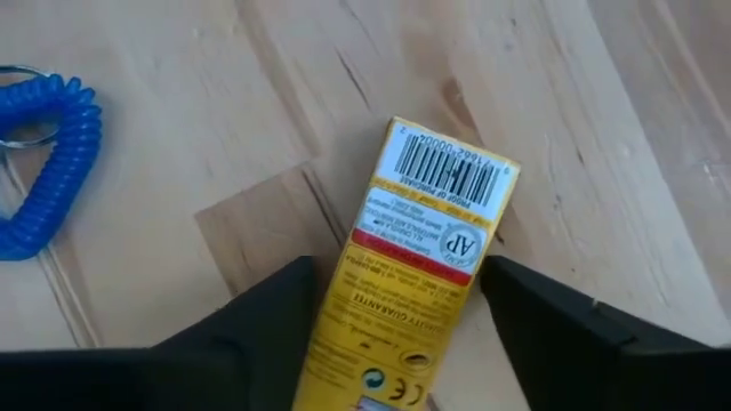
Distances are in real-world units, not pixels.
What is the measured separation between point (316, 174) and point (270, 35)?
0.036 m

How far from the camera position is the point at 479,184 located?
0.268 feet

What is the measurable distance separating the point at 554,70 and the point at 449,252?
0.054 m

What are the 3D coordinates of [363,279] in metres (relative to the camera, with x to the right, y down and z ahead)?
(-0.002, 0.017, 0.084)

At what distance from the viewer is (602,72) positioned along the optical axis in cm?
9.3

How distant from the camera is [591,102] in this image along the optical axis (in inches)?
3.67

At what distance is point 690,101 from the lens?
0.093 m

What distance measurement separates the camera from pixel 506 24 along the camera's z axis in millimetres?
92

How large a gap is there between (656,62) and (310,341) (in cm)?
11.0

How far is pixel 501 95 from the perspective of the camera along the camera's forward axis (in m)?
0.093

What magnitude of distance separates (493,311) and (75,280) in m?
0.111

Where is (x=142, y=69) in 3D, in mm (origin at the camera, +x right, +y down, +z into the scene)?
(-59, -35, 93)

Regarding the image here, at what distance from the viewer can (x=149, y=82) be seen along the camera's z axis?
93 mm

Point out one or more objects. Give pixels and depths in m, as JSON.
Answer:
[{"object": "yellow-and-white packet", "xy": [428, 244], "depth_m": 0.083}, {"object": "blue coil", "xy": [72, 155], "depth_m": 0.092}]

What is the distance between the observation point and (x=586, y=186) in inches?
3.73
